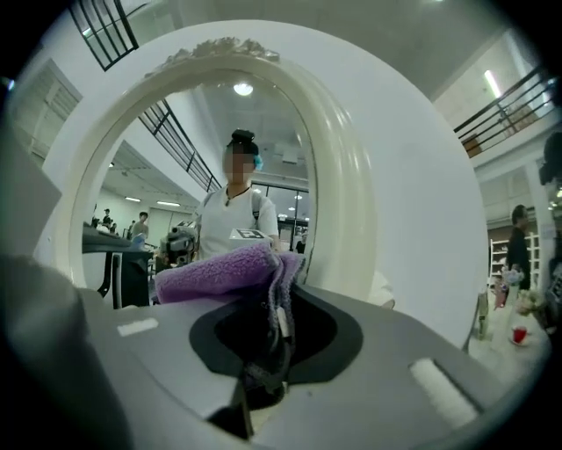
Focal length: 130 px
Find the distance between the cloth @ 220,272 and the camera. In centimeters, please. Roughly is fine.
8
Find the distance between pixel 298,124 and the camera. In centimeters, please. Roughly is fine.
16
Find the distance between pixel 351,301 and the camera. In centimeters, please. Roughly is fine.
7
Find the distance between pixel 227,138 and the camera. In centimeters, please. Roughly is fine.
443
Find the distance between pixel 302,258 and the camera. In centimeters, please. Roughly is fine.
11
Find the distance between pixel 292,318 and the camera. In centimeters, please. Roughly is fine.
8
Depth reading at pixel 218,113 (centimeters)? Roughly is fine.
334
